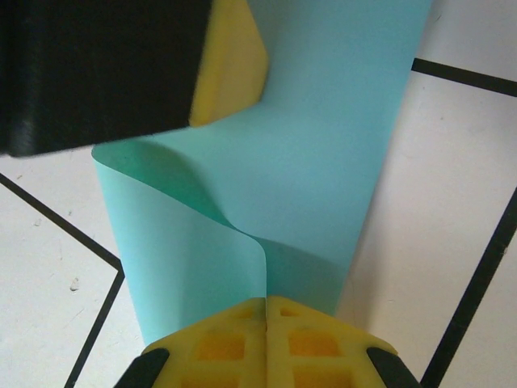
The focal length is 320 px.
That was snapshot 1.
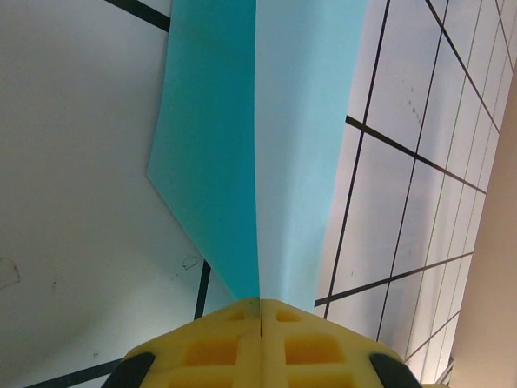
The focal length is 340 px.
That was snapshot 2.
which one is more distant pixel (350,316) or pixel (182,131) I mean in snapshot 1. pixel (182,131)
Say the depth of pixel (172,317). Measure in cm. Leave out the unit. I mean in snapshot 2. 11
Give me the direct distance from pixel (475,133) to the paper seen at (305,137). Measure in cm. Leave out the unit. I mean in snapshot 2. 37
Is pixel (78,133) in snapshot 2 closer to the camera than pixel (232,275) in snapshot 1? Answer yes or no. yes
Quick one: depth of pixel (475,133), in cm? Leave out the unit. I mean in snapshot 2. 42
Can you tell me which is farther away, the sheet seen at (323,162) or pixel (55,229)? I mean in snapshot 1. pixel (55,229)
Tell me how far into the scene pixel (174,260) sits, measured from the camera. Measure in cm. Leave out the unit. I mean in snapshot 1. 11
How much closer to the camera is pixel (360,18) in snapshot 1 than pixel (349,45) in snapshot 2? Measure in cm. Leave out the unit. 7
